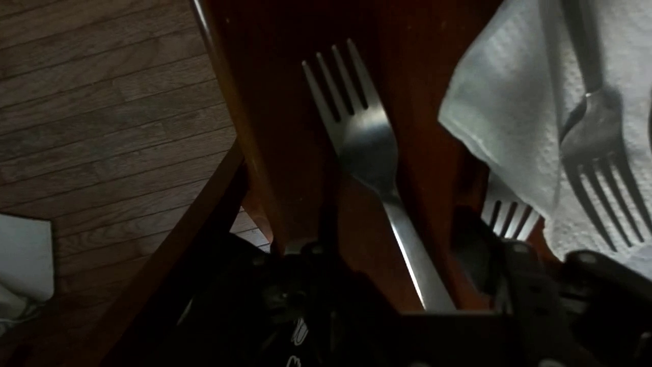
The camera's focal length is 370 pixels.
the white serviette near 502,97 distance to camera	0.146 meters.
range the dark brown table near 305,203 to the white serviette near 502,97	0.094 meters.
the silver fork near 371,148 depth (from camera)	0.160 meters.
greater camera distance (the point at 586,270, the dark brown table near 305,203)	The dark brown table near 305,203.
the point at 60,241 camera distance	1.053 meters.
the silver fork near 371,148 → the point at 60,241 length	1.191 meters.
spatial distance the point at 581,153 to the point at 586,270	0.070 meters.
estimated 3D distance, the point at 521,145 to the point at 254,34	0.116 meters.
